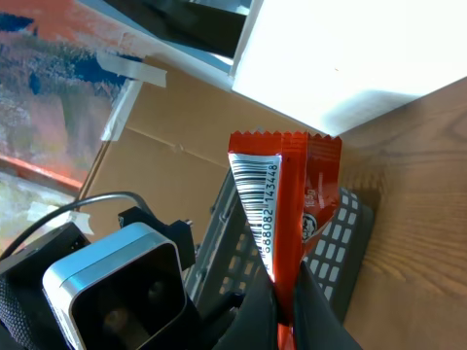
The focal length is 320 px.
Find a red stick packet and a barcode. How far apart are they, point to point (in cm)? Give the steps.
Red stick packet: pixel (284, 163), depth ≈ 8.6 cm
Barcode: pixel (256, 169), depth ≈ 8.9 cm
Difference across the image ≈ 0.8 cm
Depth difference = 8.9 − 8.6 = 0.3 cm
Distance = √(difference across the image² + depth difference²) = √(0.8² + 0.3²) = 0.9 cm
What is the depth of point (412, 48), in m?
0.514
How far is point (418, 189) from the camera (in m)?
0.528
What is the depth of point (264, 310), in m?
0.067
